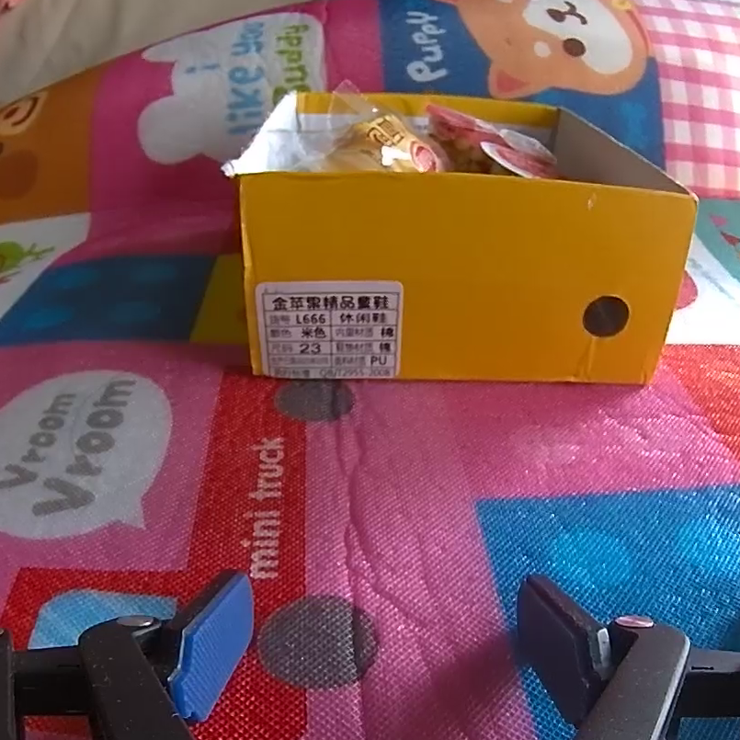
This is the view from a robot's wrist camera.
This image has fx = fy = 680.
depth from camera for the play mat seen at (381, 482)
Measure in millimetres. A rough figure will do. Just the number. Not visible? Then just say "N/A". 206
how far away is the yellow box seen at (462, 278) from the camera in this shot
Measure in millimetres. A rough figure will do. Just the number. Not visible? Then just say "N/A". 227
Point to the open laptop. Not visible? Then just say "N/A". N/A
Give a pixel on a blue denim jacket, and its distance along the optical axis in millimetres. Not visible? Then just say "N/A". N/A
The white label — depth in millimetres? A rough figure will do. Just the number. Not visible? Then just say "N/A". 236
